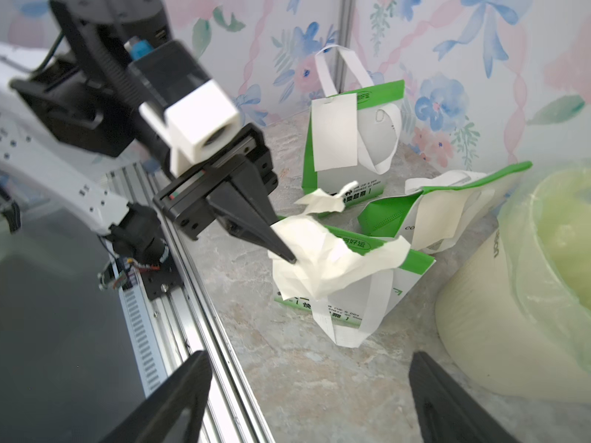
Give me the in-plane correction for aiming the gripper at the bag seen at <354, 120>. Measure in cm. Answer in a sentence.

The end effector points straight at the bag seen at <354, 120> after shifting 7.0 cm right and 3.8 cm up.

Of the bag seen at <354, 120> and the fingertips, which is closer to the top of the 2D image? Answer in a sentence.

The bag seen at <354, 120> is closer to the top edge than the fingertips.

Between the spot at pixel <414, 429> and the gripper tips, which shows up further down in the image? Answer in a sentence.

In the image, the spot at pixel <414, 429> appears further down.

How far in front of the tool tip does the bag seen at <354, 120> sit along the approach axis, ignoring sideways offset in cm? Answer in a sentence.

The bag seen at <354, 120> lies ahead of the gripper tips, along the gripper axis, by 44.2 cm.

